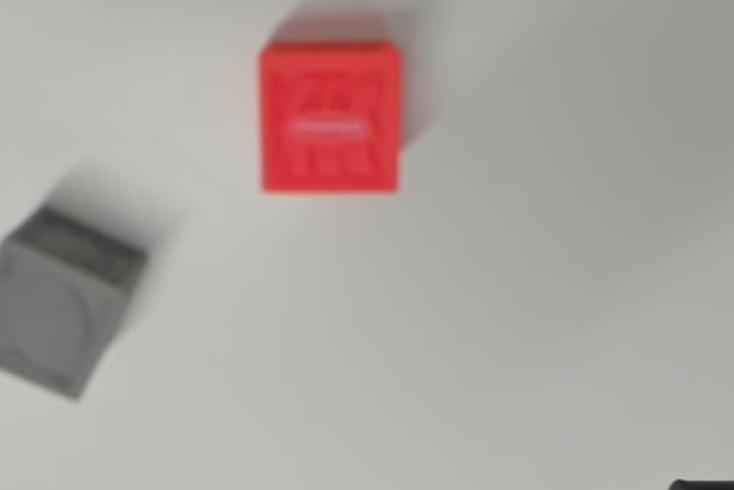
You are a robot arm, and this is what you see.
If a banner gradually covered the image from the bottom up, which of the red block at <328, 93> or the gray block at <54, 297> would be hidden first? Return JSON.
=> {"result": "the gray block"}
With x set to the gray block at <54, 297>'s center column, would img[:, x:] contain the red block at <328, 93>'s center? Return JSON.
=> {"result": "yes"}
Which way, left or right, should the view swing so the shot moves off the red block at <328, 93> and onto the gray block at <54, 297>? Return JSON.
=> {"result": "left"}
